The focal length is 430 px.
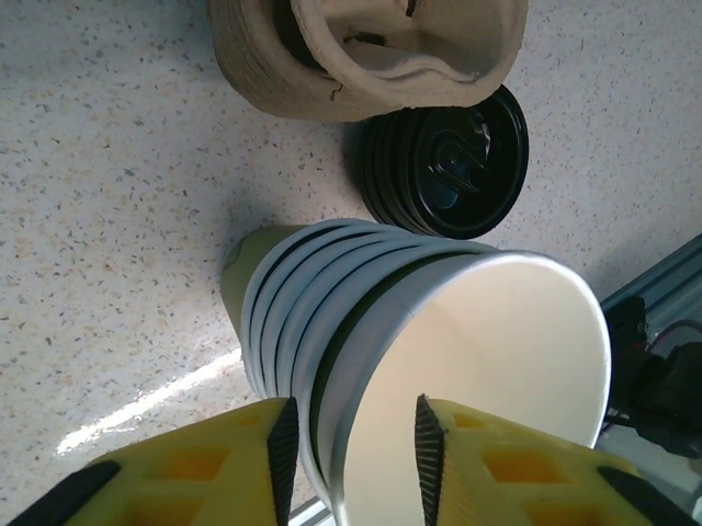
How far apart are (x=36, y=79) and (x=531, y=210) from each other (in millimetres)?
353

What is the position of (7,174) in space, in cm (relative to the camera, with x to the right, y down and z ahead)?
(-16.3, -4.2, 20.1)

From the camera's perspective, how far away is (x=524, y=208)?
0.37 meters

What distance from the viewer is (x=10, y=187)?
20.2 cm

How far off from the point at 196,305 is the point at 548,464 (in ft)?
0.73

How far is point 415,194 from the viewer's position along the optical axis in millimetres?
241

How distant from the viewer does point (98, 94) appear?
0.695 feet

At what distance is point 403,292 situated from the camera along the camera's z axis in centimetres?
9.6

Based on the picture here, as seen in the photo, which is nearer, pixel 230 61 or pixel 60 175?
pixel 230 61

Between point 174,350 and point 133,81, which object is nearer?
point 133,81

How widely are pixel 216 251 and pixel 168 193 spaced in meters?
0.04

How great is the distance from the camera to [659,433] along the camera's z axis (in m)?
0.34

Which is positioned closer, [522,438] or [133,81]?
[522,438]

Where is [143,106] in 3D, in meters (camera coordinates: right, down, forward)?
(-0.109, -0.082, 0.222)

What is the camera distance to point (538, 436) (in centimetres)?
7.0

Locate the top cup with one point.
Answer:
[494,351]

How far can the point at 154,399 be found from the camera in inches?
9.84

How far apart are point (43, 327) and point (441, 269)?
219mm
